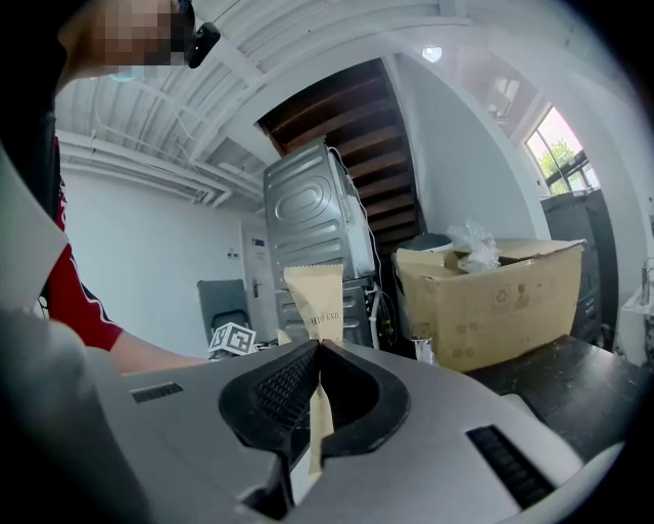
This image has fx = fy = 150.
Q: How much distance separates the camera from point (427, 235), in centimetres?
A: 108.4 cm.
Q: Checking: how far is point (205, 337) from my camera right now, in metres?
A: 1.448 m or so.
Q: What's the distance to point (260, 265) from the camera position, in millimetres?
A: Maybe 2483 mm.
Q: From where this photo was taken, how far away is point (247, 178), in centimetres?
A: That's 168.1 cm.
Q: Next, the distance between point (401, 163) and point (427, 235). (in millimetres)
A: About 898 mm, straight-line.
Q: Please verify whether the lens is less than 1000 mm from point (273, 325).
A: no
